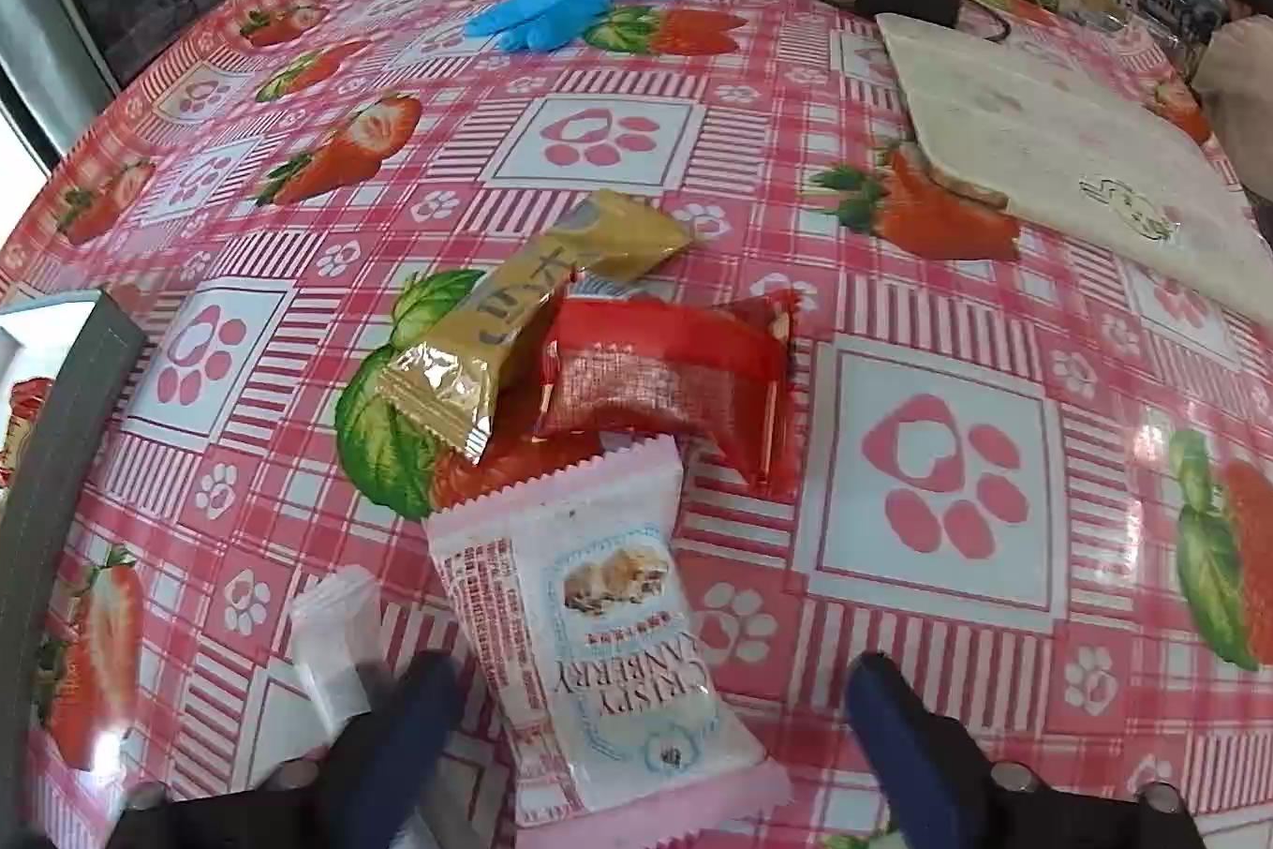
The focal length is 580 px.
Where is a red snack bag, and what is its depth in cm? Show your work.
Position in the image: (642, 362)
Edge pixels: (543, 387), (789, 392)
Size in pixels = √((789 - 543)² + (392 - 387)²) = 246 px
Real size ≈ 5.4 cm
Distance = focal length · real size / size in pixels = 580 · 5.4 / 246 = 12.7 cm
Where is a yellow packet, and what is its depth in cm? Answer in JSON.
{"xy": [444, 383], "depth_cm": 13.7}
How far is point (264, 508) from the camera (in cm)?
14.0
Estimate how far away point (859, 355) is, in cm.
14.6
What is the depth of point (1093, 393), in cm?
13.9
